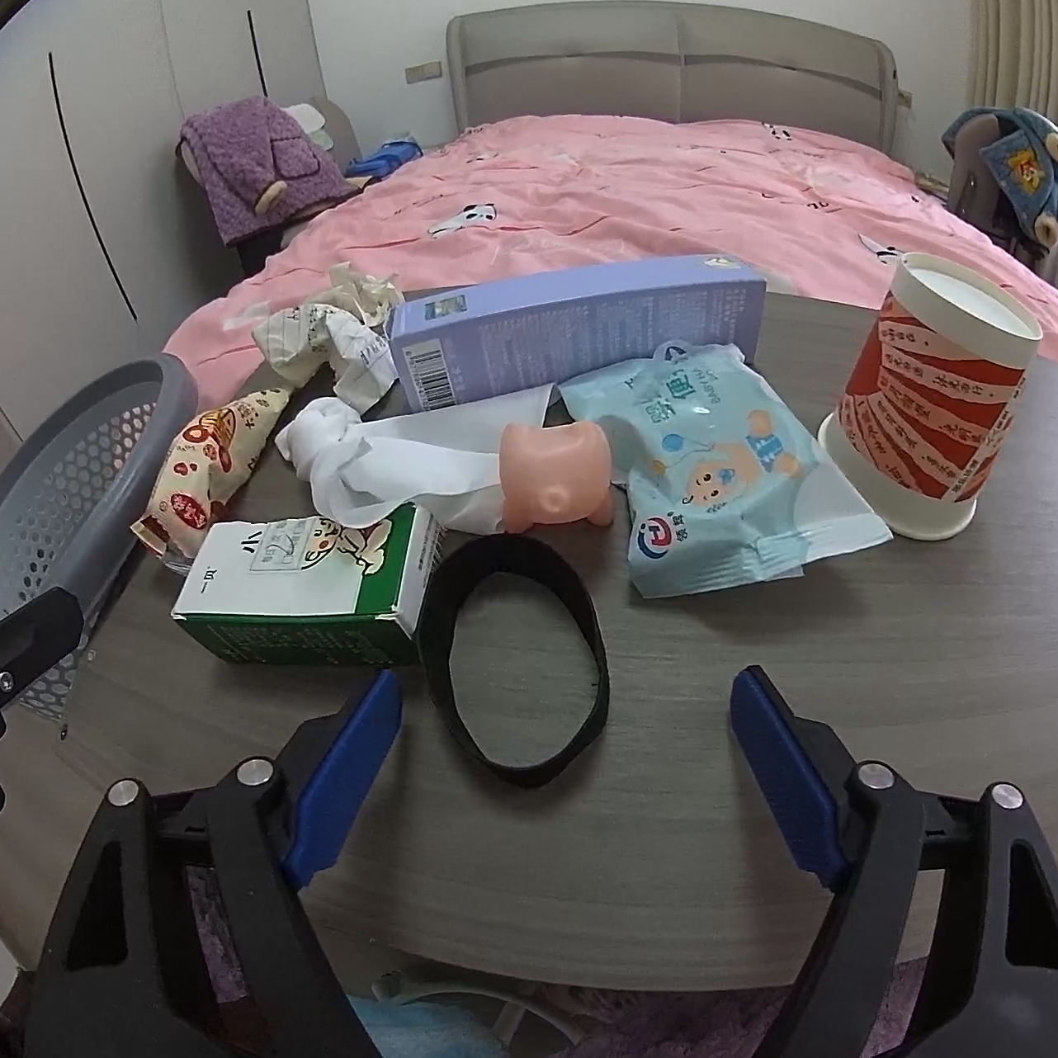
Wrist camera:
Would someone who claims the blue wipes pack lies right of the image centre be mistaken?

no

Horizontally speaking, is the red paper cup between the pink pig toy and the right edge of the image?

yes

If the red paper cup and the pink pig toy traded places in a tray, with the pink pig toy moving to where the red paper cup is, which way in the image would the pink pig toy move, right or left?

right

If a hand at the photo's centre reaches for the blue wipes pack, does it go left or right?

right

